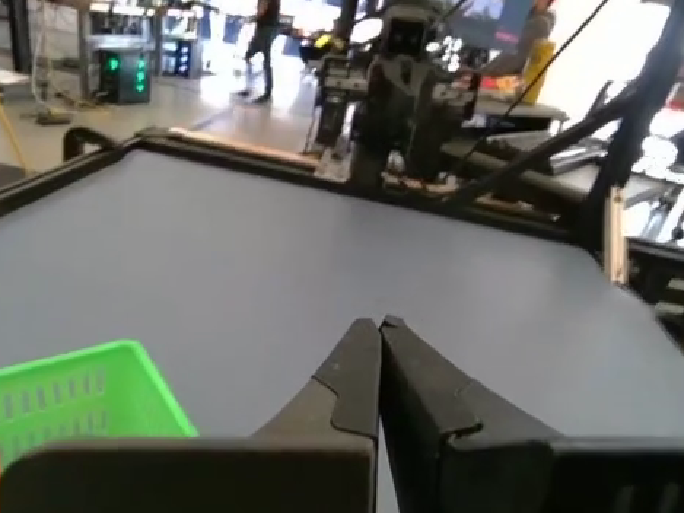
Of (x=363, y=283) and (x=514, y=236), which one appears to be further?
(x=514, y=236)

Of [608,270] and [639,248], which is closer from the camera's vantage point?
[608,270]

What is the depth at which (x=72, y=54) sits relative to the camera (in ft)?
15.14

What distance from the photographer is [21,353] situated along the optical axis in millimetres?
313

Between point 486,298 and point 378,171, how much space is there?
11.70 inches

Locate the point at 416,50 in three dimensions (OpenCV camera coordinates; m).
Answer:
(0.085, -0.237, 0.544)

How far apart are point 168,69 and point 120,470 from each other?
19.507 ft

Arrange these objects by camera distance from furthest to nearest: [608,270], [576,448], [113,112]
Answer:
1. [113,112]
2. [608,270]
3. [576,448]

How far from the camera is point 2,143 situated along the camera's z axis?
3117 mm

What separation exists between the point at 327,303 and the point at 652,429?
0.29 meters

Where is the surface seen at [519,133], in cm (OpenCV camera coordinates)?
(39.7, -27.6, 106.5)

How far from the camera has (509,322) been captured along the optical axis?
19.37 inches

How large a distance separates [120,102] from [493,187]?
4.96 m

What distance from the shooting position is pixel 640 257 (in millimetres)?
759

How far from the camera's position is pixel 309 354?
0.38m

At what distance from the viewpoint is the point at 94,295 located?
1.272ft

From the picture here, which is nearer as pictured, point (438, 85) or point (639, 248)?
point (438, 85)

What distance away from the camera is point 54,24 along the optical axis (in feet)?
14.58

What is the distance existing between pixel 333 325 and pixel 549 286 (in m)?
0.32

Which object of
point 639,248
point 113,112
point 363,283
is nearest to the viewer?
point 363,283

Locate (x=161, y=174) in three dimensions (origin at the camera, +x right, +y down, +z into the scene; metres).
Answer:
(-0.259, -0.118, 0.670)

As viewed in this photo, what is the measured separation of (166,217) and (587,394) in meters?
0.47

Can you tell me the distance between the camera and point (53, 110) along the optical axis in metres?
3.98
